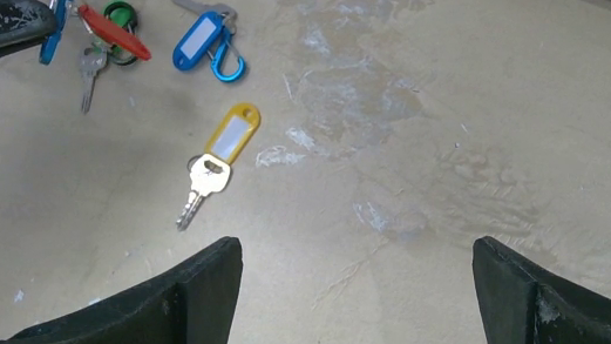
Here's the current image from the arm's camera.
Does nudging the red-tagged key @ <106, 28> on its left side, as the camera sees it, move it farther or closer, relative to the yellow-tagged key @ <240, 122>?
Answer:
Closer
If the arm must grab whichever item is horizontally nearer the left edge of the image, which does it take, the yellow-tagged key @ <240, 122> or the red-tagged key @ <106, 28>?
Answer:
The red-tagged key
